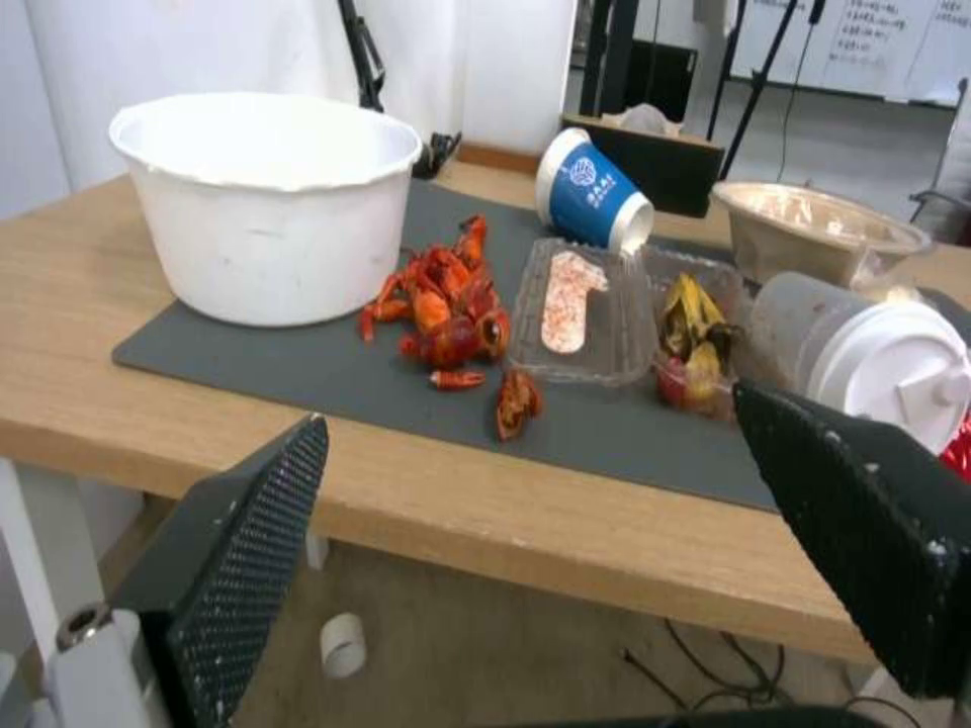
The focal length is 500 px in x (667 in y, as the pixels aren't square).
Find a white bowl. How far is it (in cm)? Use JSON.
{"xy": [274, 195], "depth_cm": 28.4}
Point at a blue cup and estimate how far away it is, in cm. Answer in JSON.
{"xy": [588, 198], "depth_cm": 49.1}
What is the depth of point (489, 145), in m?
0.728
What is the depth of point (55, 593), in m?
0.419
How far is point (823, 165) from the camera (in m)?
2.531
